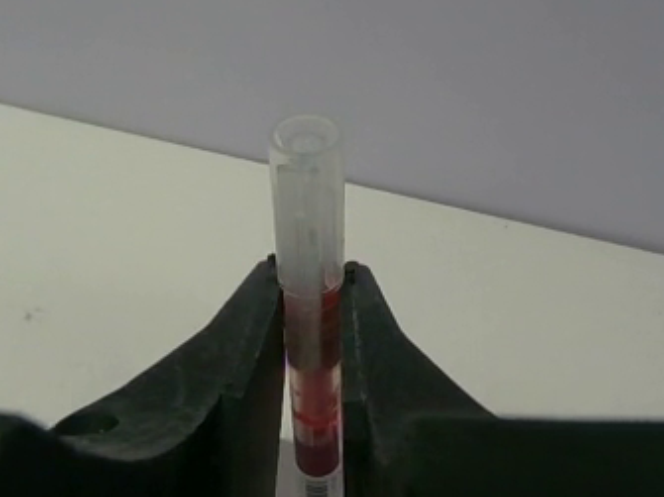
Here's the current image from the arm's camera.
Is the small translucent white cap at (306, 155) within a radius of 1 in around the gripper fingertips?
no
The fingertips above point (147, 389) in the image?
yes
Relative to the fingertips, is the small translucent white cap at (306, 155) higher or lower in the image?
higher
